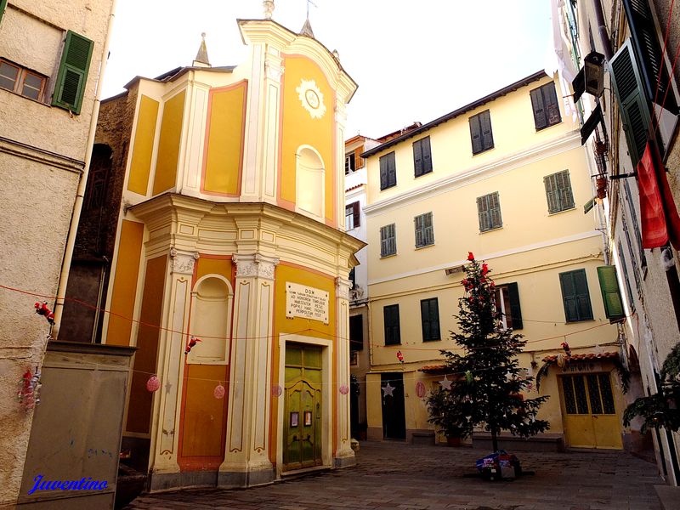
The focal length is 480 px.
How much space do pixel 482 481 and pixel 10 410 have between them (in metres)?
8.84

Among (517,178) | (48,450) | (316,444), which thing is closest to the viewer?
(48,450)

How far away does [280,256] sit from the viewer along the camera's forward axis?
41.2ft

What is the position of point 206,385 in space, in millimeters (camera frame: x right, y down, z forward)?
(-3061, 3003, 11070)

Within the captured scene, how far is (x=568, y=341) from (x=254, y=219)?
10.8m

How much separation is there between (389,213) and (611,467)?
516 inches

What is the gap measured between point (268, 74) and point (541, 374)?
41.7ft

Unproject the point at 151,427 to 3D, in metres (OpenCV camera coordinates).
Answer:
(-4.06, 3.71, 10.37)

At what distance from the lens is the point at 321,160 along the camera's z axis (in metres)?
14.9

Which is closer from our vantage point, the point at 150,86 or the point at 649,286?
the point at 649,286

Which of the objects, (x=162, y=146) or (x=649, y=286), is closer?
(x=649, y=286)

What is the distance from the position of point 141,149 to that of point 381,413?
544 inches

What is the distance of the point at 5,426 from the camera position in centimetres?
580

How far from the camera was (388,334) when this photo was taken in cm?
2056

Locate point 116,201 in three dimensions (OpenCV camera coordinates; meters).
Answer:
(-5.76, -1.37, 12.42)

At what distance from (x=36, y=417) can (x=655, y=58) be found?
310 inches

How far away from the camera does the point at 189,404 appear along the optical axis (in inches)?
425

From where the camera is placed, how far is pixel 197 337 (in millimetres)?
11461

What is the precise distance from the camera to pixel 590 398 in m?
15.2

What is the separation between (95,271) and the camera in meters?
11.6

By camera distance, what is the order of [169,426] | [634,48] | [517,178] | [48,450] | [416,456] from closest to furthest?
[634,48]
[48,450]
[169,426]
[416,456]
[517,178]

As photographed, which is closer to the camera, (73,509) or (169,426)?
(73,509)

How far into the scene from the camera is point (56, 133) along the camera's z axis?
6926mm
